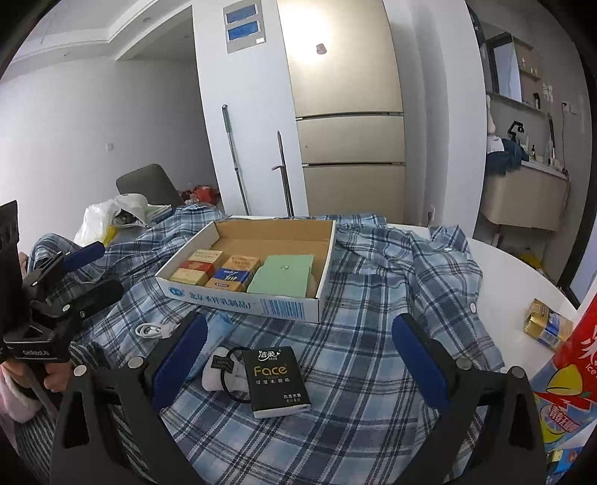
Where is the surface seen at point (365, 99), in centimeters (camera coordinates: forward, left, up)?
(85.4, -31.1, 68.6)

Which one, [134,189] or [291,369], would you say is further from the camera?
[134,189]

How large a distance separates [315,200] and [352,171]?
0.852 feet

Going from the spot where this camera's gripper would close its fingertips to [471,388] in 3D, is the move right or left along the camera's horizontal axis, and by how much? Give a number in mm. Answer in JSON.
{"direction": "right", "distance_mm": 56}

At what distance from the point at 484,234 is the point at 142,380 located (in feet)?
6.678

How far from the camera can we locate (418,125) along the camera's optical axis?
123.5 centimetres

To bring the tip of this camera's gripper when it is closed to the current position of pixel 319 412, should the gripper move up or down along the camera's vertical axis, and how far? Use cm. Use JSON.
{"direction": "down", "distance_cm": 10.3}

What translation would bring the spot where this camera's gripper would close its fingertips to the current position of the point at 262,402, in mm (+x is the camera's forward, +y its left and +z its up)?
(20, 29, -83)

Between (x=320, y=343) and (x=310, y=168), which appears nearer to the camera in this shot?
(x=320, y=343)

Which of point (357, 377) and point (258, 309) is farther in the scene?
point (258, 309)

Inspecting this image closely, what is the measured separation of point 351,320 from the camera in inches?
9.66

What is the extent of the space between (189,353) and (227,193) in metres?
2.010

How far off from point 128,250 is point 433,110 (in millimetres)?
1597

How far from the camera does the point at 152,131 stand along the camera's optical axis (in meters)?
2.264

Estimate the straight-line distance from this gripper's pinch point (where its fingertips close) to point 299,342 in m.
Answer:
0.117

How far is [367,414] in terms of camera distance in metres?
0.150

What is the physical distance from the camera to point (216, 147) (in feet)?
5.611

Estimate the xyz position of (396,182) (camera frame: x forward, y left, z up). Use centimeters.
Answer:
(102.8, -48.9, 32.6)

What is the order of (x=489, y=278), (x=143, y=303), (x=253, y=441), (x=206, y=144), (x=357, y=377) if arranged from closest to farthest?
(x=253, y=441) < (x=357, y=377) < (x=489, y=278) < (x=143, y=303) < (x=206, y=144)

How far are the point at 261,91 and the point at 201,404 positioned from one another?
177.8 centimetres

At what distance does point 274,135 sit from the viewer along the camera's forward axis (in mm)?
1545

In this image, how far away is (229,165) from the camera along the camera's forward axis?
1.772 m

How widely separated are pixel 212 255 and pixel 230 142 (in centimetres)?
161.3

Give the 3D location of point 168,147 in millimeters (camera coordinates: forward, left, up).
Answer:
(2563, 1781, 1388)

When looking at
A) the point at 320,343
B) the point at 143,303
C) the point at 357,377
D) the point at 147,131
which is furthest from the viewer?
the point at 147,131

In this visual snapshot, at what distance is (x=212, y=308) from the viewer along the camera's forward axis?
0.935 ft

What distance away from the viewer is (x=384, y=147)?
954 mm
